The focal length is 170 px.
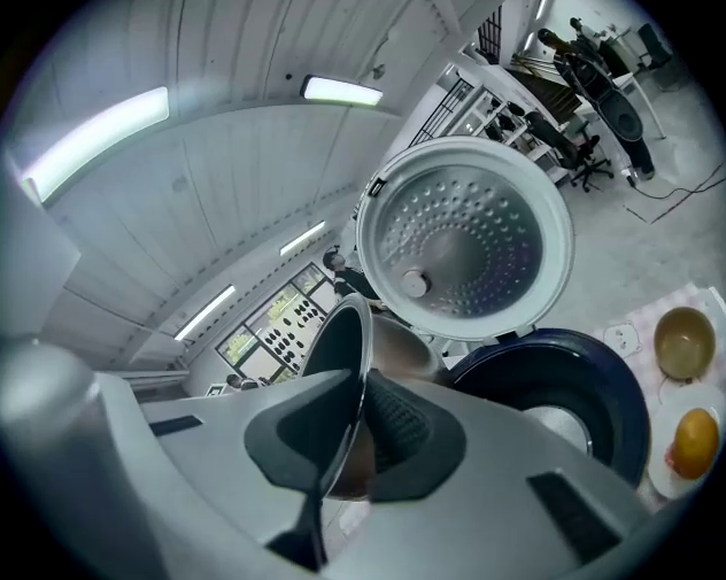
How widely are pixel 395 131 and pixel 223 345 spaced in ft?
19.697

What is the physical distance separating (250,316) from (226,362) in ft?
4.153

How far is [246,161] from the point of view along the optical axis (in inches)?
53.27

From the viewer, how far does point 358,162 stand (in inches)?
128.36

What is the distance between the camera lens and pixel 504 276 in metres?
0.173

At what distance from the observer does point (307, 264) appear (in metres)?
4.992

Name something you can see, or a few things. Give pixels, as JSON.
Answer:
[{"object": "pot", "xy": [342, 339]}, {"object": "bowl", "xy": [685, 341]}, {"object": "orange", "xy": [695, 441]}, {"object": "navy rice cooker", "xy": [570, 386]}]

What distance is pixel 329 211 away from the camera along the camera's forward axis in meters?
3.785

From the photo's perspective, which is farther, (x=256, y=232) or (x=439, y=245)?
(x=256, y=232)

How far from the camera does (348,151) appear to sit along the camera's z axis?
103.46 inches

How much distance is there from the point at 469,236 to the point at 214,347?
4.932m

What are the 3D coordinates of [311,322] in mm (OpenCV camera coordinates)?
(-1391, 879, 4580)

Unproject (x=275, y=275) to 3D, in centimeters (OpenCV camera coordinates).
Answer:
(-233.1, -39.1, 430.3)

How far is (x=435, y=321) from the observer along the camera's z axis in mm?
269

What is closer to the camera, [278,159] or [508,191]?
[508,191]

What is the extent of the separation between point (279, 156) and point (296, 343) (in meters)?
4.016

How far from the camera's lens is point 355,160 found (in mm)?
3061

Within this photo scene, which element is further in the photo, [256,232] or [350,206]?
[350,206]
